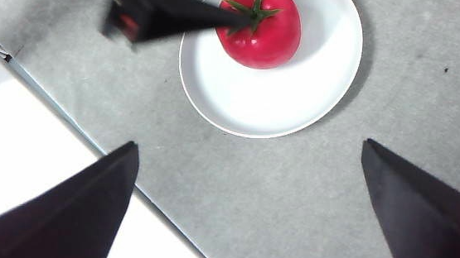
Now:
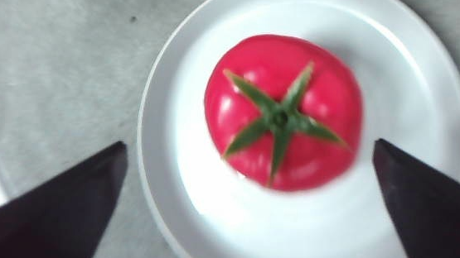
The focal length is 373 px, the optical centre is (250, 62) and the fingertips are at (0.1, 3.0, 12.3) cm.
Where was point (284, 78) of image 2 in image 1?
out of view
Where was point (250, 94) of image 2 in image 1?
[238, 8]
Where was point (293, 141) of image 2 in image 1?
[260, 23]
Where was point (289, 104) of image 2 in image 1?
[256, 6]
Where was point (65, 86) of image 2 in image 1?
[124, 69]
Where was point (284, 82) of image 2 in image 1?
out of view
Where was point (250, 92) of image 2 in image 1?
[238, 7]
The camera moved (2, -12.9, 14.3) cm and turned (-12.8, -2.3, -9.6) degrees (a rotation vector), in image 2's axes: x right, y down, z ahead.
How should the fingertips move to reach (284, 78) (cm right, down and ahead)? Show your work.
Match in image 1: out of view, so can't triangulate
Depth ≈ 17.1 cm
Right of the camera = (x − centre x) × depth ÷ focal length = (284 − 250) × 17.1 ÷ 373 = 1.6 cm
Down from the camera = (y − centre y) × depth ÷ focal length = (78 − 62) × 17.1 ÷ 373 = 0.7 cm
From the fingertips = (right, down, depth) − fingertips = (1.6, 0.7, 17.1) − (0.1, 3.0, 12.3) = (1.5, -2.3, 4.8) cm
If I closed now, would that point be between the fingertips? no
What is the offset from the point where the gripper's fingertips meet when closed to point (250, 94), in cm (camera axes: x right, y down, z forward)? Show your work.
Match in image 1: (238, 8)
Lens distortion: small
With the camera's turn undone = (238, 8) rotated by (12.8, 2.3, 9.6) degrees = (270, -81)
Shift in y = -81 − 94 = -175 px
Pixels from centre = -81 − 62 = -143 px
Depth = (focal length × move down − pixels from centre × move ahead) ÷ shift = (373 × (-12.9) − (-143) × 14.3) ÷ (-175) = (-4811.7 − (-2044.9)) ÷ (-175) = -2766.8 ÷ (-175) = 15.8 cm
Right of the camera = (x − centre x) × depth ÷ focal length = (250 − 250) × 15.8 ÷ 373 = 0.0 cm
Down from the camera = (y − centre y) × depth ÷ focal length = (94 − 62) × 15.8 ÷ 373 = 1.4 cm
From the fingertips = (right, down, depth) − fingertips = (0.0, 1.4, 15.8) − (0.1, 3.0, 12.3) = (-0.1, -1.6, 3.5) cm
If I closed now, would that point be between the fingertips? no
